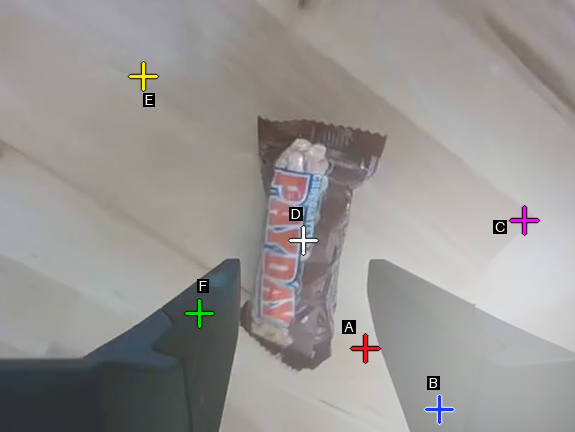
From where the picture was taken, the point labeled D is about 133 millimetres away.
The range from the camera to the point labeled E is 132 millimetres.
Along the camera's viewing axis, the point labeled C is 161 millimetres out.
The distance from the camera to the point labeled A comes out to 185 millimetres.
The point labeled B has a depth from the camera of 73 millimetres.
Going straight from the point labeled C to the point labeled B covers 116 millimetres.
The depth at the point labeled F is 71 millimetres.
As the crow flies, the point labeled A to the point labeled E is 150 millimetres.
